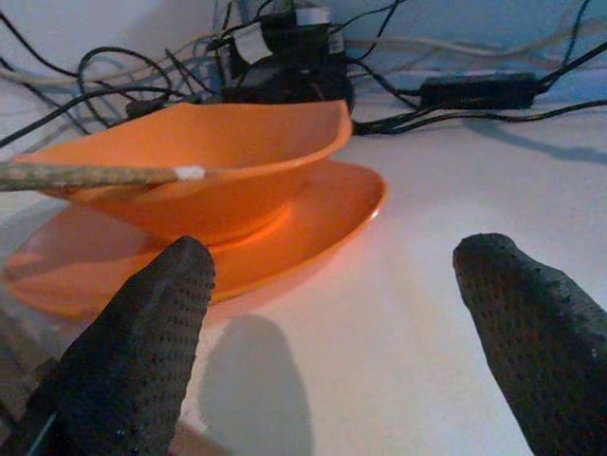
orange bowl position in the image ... <204, 156>
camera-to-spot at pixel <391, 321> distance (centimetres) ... 17.2
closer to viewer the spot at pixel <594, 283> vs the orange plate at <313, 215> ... spot at pixel <594, 283>
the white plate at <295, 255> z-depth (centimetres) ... not visible
